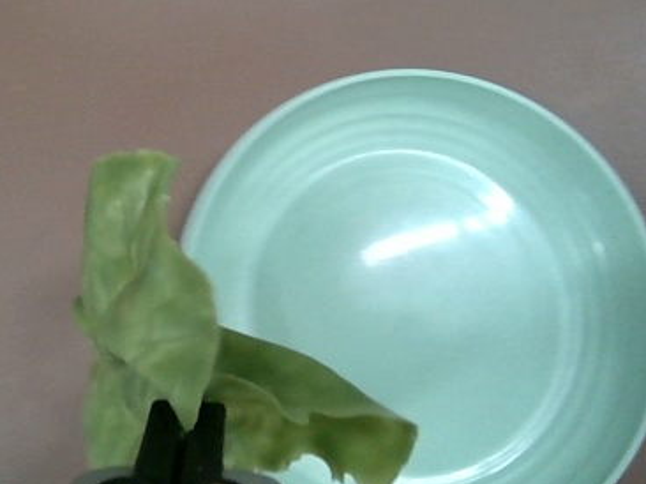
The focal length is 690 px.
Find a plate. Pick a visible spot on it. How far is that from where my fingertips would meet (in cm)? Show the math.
Where the fingertips would meet: pixel (186, 462), depth ~ 16.4 cm
Plate: pixel (410, 226), depth ~ 29.9 cm
Ahead = object depth - fingertip depth = 29.9 - 16.4 = 13.5 cm
Right of the fingertips ~ 8.9 cm
Down from the fingertips ~ -5.2 cm
Straight-line distance = sqrt(ahead**2 + right**2 + down**2) = sqrt(13.5**2 + 8.9**2 + (-5.2)**2) = 17.0 cm
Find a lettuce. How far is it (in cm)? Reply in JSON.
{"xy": [143, 306], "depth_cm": 16.3}
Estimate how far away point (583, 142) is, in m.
0.285
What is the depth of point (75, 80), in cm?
31.6
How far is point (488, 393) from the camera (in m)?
0.287
